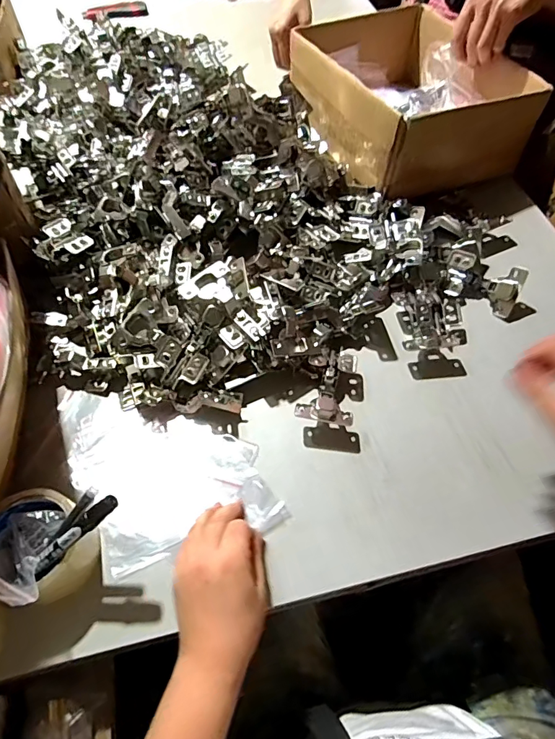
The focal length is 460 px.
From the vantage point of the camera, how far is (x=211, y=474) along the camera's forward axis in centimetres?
47.7

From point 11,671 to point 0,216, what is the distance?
19.58 inches

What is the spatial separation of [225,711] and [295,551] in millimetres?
138

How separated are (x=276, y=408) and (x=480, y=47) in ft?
2.002

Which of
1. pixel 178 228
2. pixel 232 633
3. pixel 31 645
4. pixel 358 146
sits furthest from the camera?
pixel 358 146

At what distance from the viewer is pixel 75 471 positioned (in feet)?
1.589

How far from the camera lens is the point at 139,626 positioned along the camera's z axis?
0.411 metres

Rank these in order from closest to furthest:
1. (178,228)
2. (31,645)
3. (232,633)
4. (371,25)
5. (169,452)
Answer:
(232,633) → (31,645) → (169,452) → (178,228) → (371,25)

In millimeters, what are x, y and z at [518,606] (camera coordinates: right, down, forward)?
(301, 296, 568)

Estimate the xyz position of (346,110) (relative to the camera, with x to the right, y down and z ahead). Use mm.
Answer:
(98, -369, 649)

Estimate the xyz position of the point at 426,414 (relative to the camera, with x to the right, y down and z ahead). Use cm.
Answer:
(16.5, 5.1, 50.6)

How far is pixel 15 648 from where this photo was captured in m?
0.399

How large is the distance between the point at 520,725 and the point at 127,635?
0.420 m

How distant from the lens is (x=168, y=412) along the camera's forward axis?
51.0cm

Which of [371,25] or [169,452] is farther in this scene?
[371,25]

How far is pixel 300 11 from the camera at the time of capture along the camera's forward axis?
0.798 meters

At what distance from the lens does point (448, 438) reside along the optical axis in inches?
19.31

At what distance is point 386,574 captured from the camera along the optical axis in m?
0.425

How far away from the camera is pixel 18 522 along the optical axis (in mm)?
401

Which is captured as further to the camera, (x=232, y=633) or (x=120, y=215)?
(x=120, y=215)

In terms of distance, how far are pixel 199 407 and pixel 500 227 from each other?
0.494 metres

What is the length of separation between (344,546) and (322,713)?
6.76 inches

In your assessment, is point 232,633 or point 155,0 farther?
point 155,0
